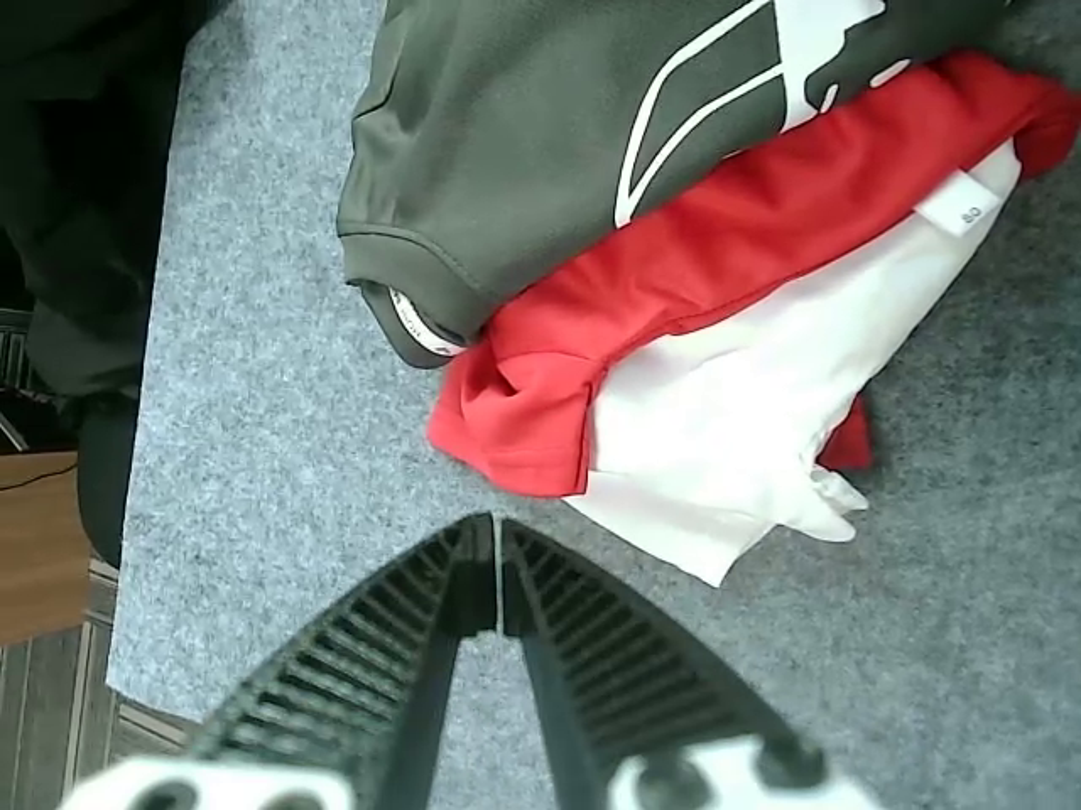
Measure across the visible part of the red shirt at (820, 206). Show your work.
Real size: about 22.2 cm
Endpoints: (457, 458), (1016, 71)
Apparent size = sqrt((1016 - 457)^2 + (458 - 71)^2) = 680 px
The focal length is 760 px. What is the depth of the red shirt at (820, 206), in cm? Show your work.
Distance from the camera = focal length * real size / apparent size = 760 * 22.2 / 680 = 24.8 cm
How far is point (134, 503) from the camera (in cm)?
40.1
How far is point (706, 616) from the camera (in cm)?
28.9
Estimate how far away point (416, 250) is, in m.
0.258
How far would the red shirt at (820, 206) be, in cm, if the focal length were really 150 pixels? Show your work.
Distance from the camera = focal length * real size / apparent size = 150 * 22.2 / 680 = 4.9 cm
